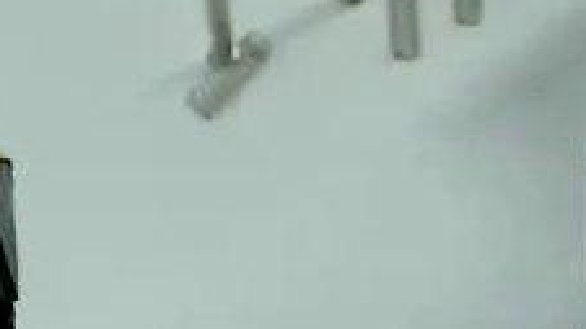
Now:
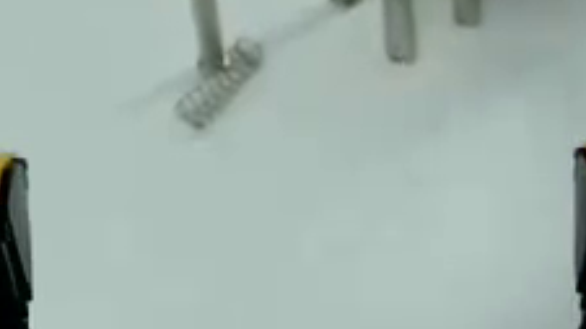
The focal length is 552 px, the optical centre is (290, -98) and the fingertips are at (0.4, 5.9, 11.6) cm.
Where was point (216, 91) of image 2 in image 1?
[225, 84]
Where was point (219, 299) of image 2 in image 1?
[222, 282]
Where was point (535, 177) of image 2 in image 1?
[535, 176]
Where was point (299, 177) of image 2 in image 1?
[303, 167]
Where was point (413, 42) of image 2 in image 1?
[416, 40]
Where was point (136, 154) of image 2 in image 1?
[143, 143]
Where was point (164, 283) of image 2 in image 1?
[169, 267]
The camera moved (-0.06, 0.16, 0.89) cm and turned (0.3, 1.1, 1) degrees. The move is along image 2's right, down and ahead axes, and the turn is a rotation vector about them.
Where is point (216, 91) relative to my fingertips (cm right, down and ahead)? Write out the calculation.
Match in image 1: (225, 84)
Lens distortion: small
Corrected for the turn = (225, 84) rotated by (-0.3, -1.1, -1) degrees = (217, 89)
Parallax in y = 89 - 91 = -2 px, too small to triangulate
Estimated depth ≈ 25.0 cm
Right of the camera ≈ -3.5 cm
Down from the camera ≈ 9.0 cm
Offset = (right, down, depth) - fingertips = (-3.5, 9.0, 25.0) - (0.4, 5.9, 11.6) = (-3.9, 3.1, 13.4) cm
Would the fingertips close on that exact spot? no
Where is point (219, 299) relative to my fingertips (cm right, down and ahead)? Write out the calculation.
Match in image 1: (222, 282)
Lens distortion: too large to triangulate
Estimated depth ≈ 16.3 cm
Right of the camera ≈ -2.6 cm
Down from the camera ≈ 14.6 cm
Offset = (right, down, depth) - fingertips = (-2.6, 14.6, 16.3) - (0.4, 5.9, 11.6) = (-3.0, 8.7, 4.7) cm
Would the fingertips close on that exact spot? no
